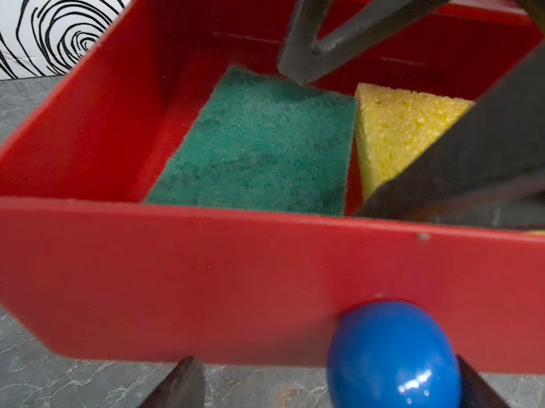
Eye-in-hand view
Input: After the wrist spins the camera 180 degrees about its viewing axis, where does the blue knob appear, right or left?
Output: Left.
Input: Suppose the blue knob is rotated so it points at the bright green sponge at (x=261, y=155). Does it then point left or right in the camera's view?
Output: Left.
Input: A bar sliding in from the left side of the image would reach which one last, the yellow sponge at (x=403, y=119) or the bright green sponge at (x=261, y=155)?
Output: The yellow sponge.
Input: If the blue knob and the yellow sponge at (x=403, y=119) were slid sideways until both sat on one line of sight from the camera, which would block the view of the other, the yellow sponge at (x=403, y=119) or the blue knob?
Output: The blue knob.
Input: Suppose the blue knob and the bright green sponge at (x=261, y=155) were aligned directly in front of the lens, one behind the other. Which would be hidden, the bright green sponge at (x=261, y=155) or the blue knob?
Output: The bright green sponge.
